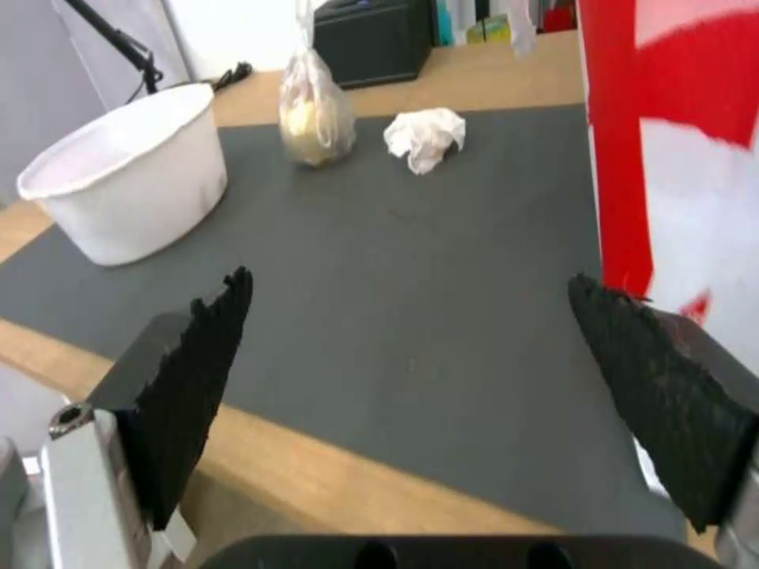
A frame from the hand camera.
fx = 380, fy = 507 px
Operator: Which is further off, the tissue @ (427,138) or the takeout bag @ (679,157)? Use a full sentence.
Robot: Out of the tissue @ (427,138) and the takeout bag @ (679,157), the one further from the camera is the tissue.
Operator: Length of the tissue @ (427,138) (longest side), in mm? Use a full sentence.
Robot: In real life, the tissue @ (427,138) is about 85mm long.
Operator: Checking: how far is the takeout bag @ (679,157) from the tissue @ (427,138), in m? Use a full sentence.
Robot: A string stretched from the takeout bag @ (679,157) to the tissue @ (427,138) would measure 0.305m.
